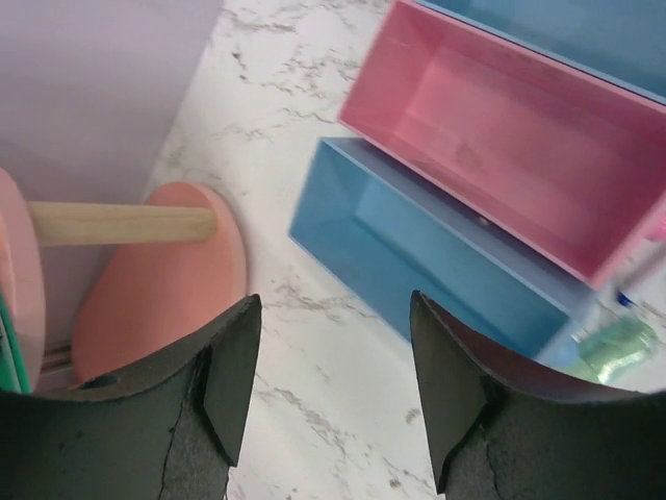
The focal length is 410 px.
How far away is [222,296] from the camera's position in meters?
0.384

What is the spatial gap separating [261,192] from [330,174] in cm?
12.9

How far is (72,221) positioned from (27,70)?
16.3cm

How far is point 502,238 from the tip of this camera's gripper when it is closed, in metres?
0.107

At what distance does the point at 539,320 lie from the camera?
25.3 centimetres

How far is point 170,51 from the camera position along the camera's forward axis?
40.1cm

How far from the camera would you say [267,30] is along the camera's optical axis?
371 millimetres

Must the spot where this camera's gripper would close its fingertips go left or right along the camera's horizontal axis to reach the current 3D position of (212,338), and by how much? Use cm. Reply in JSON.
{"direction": "left", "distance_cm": 3.0}

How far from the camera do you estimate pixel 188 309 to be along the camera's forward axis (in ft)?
1.358

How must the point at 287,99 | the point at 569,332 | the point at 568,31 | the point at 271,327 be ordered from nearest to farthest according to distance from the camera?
the point at 569,332
the point at 568,31
the point at 287,99
the point at 271,327

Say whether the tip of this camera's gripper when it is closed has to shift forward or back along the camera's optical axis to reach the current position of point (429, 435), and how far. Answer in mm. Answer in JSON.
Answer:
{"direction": "back", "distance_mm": 30}

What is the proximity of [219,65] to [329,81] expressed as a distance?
144 millimetres

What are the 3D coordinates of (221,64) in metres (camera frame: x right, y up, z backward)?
(-0.118, 0.189, -0.408)

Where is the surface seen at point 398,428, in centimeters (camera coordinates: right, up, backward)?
(4.6, -13.8, -31.8)

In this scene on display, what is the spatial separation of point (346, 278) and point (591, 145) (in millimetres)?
163

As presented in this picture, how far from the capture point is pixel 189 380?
3.10 inches

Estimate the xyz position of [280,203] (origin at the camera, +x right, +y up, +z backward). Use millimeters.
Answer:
(-53, 44, -373)

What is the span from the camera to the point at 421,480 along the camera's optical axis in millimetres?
309

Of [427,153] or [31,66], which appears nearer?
[427,153]

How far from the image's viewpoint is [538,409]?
53 millimetres

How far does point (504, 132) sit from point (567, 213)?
0.063 meters

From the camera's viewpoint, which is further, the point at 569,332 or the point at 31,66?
the point at 31,66

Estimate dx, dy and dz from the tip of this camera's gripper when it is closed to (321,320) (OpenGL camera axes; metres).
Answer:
(-0.014, -0.041, -0.205)

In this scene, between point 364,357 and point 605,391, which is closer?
point 605,391

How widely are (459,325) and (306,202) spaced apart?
0.604ft

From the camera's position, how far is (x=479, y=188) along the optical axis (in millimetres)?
269

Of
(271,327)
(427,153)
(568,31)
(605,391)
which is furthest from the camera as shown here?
(271,327)
